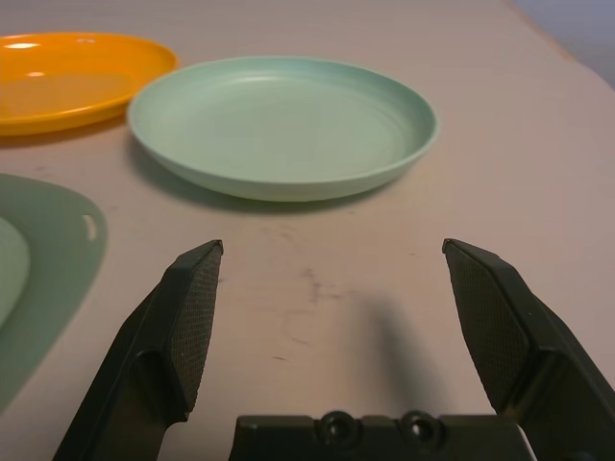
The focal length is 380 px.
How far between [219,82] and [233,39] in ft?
0.475

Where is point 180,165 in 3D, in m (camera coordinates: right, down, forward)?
(-0.060, -0.032, 0.187)

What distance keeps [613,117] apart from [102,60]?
42.9 centimetres

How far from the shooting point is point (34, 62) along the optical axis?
1.032 feet

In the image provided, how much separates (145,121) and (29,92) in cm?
13.4

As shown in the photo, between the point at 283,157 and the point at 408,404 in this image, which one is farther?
the point at 283,157

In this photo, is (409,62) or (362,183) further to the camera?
(409,62)

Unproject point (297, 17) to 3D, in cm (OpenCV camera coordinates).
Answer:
(-0.5, -26.6, 47.1)

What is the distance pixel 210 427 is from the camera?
0.124 m

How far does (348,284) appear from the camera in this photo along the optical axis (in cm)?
17.1

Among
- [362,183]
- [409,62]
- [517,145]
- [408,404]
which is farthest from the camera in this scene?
[409,62]

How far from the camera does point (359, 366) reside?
0.142 meters

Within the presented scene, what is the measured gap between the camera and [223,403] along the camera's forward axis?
0.428 ft

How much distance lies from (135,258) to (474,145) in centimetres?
22.3

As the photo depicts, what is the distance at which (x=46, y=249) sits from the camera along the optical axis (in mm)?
171

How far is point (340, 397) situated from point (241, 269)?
0.234 feet

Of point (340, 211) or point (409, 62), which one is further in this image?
point (409, 62)

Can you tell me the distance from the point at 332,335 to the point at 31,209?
16.4 centimetres

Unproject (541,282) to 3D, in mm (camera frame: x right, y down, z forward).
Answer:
(109, 24, 171)

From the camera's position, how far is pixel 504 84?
340mm

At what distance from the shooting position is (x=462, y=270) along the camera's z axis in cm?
11.3

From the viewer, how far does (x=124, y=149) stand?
0.242m

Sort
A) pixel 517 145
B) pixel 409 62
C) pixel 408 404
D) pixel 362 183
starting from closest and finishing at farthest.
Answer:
pixel 408 404, pixel 362 183, pixel 517 145, pixel 409 62
